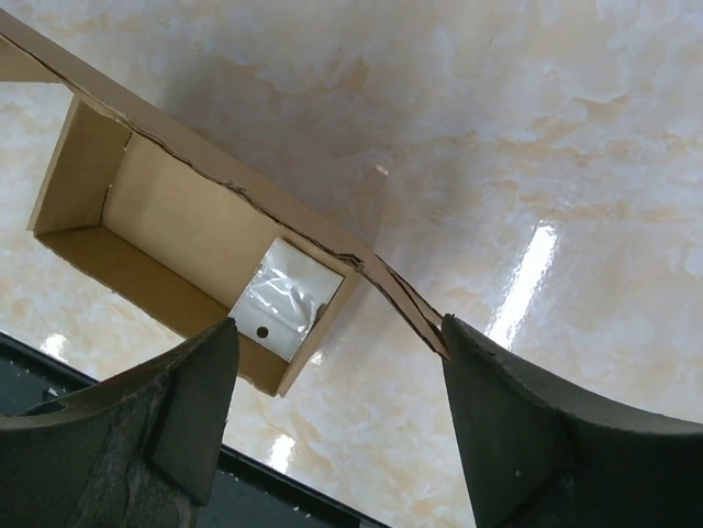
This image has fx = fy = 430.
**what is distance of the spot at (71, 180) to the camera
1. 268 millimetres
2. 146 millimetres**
1

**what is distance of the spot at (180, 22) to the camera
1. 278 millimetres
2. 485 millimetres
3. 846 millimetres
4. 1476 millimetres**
1

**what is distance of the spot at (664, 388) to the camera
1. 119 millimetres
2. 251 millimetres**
2

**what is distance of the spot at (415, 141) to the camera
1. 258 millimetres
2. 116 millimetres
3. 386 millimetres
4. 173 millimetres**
1

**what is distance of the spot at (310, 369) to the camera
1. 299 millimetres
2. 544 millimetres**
1

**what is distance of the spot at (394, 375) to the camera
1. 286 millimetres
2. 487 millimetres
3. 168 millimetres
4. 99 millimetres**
1

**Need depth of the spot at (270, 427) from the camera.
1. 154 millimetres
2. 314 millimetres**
2

